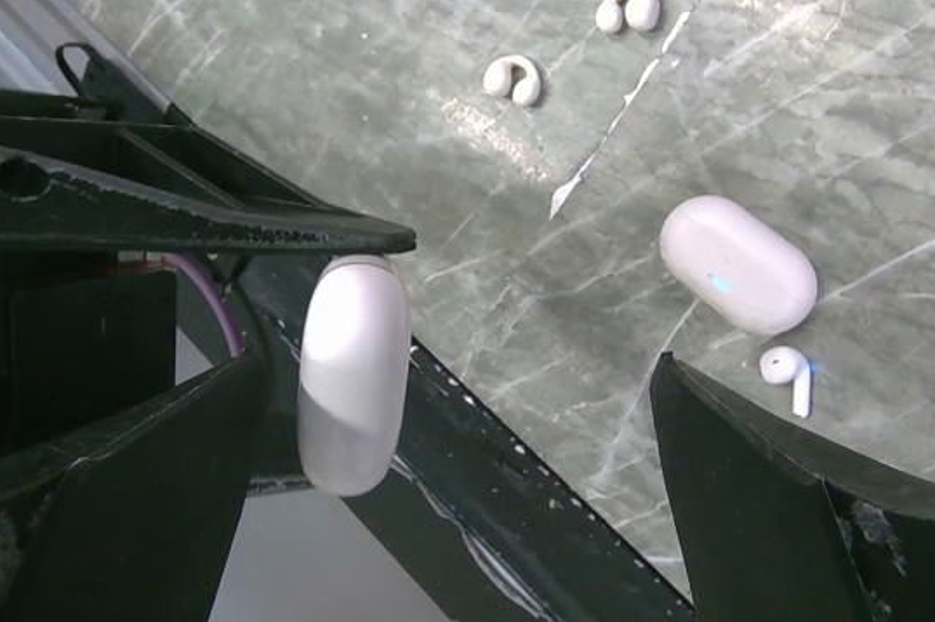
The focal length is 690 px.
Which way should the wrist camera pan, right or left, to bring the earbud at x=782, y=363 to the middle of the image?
right
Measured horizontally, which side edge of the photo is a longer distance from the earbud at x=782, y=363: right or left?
left
